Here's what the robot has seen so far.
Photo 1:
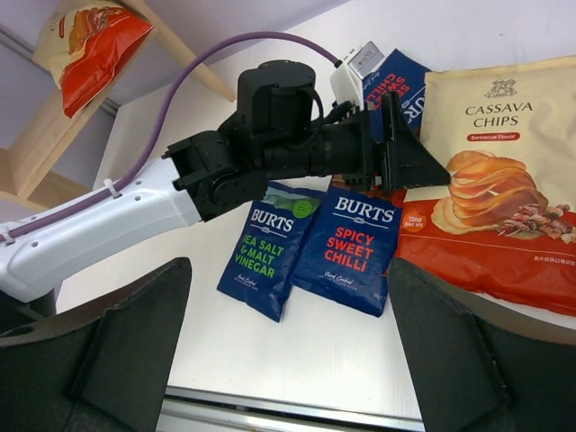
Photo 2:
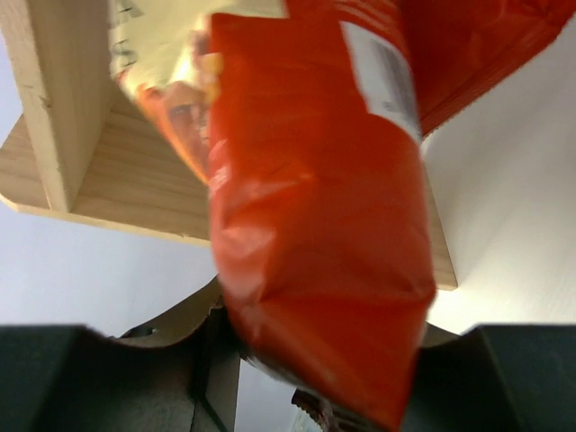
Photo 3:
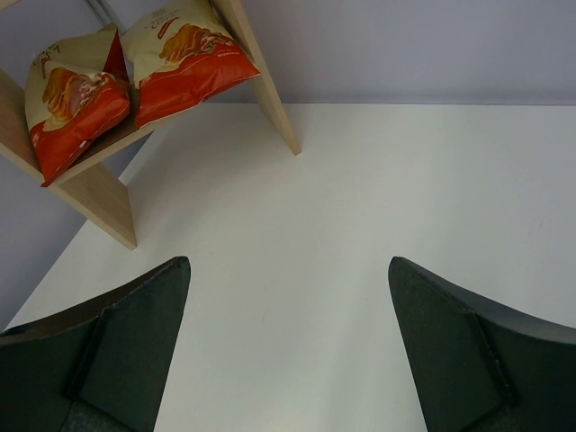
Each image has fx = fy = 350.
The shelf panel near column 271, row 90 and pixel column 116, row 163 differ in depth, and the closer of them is the shelf panel near column 271, row 90.
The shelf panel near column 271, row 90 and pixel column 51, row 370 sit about 0.573 m from each other.
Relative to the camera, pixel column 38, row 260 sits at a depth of 0.773 m.
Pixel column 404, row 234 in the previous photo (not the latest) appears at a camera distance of 0.070 m.
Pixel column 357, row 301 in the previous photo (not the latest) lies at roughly 0.066 m from the camera.
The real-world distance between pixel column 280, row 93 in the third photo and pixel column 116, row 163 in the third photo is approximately 0.441 m.
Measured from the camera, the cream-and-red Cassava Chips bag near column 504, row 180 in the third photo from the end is 0.367 m away.
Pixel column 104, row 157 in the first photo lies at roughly 0.949 m from the camera.
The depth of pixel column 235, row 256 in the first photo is 0.552 m.
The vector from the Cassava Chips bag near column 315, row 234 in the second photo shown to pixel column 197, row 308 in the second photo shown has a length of 0.043 m.
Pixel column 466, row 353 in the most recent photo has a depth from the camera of 0.085 m.
